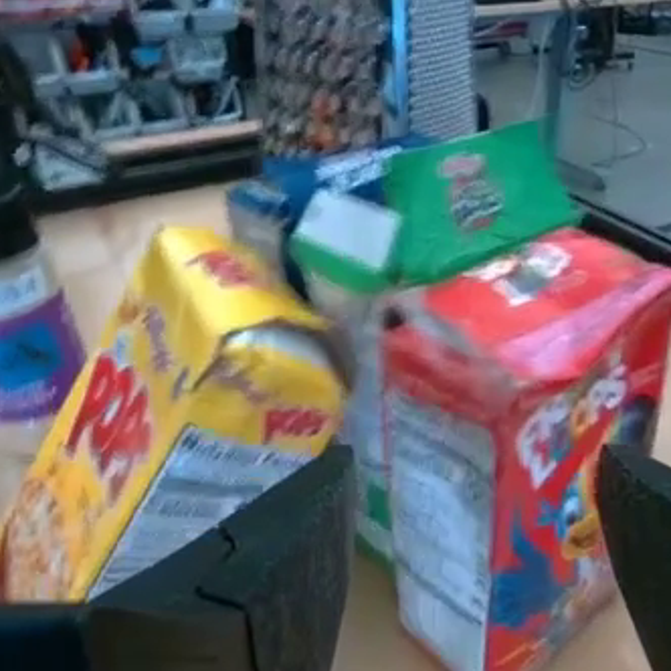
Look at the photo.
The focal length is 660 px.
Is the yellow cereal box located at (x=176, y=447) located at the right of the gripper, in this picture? nope
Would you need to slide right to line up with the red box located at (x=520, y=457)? yep
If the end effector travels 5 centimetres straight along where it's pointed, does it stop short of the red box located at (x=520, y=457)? nope
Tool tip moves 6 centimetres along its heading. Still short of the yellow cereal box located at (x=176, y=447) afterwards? nope
